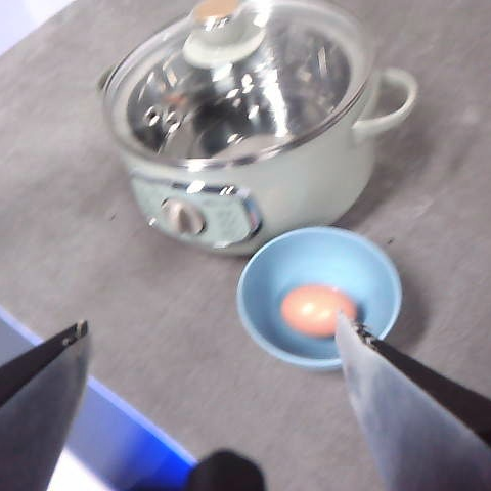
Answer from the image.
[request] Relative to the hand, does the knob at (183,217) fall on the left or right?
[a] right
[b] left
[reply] [b] left
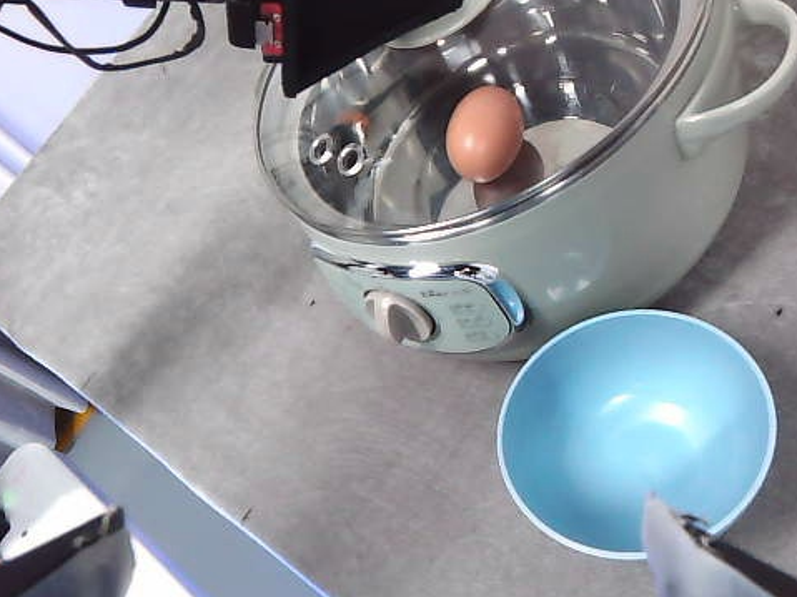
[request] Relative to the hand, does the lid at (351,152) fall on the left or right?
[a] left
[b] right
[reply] [a] left
